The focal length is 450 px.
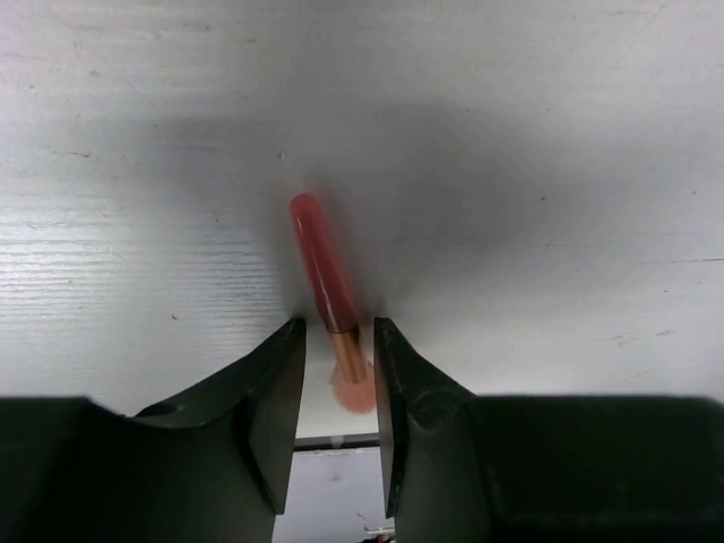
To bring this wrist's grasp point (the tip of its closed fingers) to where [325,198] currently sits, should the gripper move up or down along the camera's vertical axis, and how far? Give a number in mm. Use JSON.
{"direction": "up", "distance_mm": 34}

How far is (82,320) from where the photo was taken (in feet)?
0.435

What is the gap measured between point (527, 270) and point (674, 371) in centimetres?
14.8

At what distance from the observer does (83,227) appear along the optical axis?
102mm

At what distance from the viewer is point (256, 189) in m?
0.098

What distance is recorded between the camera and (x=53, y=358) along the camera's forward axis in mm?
149

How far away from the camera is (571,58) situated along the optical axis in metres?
0.080

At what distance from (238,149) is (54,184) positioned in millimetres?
40

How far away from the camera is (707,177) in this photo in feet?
0.358

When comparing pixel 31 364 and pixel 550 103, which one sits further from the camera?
pixel 31 364

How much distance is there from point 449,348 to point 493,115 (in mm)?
104

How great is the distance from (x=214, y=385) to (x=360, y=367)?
0.080m

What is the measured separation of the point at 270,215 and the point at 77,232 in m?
0.045

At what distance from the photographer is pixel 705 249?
0.443 feet

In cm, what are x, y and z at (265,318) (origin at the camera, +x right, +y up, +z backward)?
(-2.8, -1.4, -14.1)

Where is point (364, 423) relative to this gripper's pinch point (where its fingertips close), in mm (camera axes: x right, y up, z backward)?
(11, -62, -86)

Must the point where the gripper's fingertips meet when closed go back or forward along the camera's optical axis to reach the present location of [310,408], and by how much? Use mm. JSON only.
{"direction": "forward", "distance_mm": 61}

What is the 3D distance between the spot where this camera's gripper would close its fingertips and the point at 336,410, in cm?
8.2

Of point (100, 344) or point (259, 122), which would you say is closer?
point (259, 122)

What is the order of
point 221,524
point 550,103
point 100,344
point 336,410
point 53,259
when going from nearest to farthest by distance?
1. point 221,524
2. point 550,103
3. point 53,259
4. point 100,344
5. point 336,410

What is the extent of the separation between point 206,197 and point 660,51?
0.308 feet

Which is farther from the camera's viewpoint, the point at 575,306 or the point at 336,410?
the point at 336,410

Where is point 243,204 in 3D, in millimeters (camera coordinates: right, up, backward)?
(-25, 16, -101)

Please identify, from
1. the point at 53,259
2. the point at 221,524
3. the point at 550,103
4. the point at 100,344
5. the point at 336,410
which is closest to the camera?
the point at 221,524

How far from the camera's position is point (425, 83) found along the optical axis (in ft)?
0.267

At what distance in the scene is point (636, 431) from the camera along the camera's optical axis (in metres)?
0.032

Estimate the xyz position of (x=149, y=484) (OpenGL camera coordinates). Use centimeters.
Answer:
(-2.1, -2.2, -4.6)
